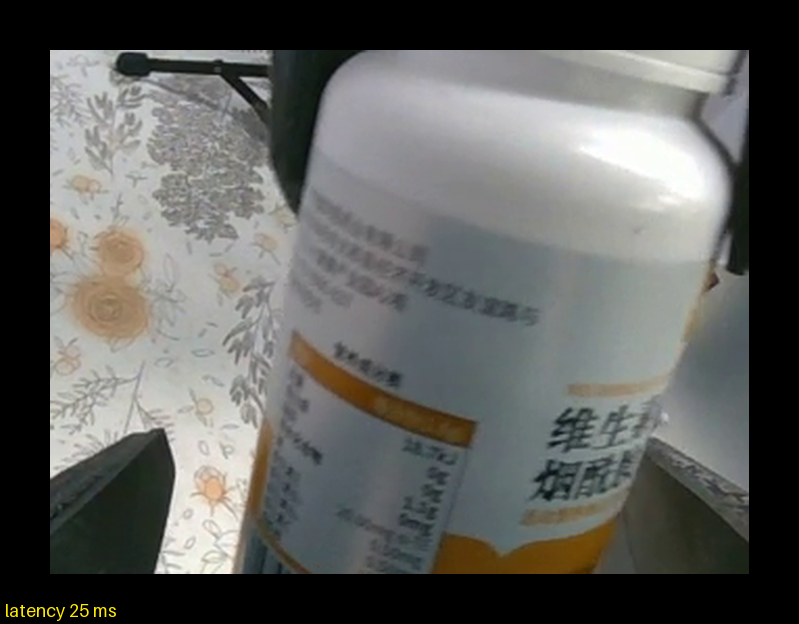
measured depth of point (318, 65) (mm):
108
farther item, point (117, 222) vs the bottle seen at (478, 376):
point (117, 222)
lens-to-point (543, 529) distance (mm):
99
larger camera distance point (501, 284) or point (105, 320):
point (105, 320)
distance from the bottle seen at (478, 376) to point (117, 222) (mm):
488
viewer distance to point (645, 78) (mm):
85
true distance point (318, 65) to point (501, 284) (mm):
39
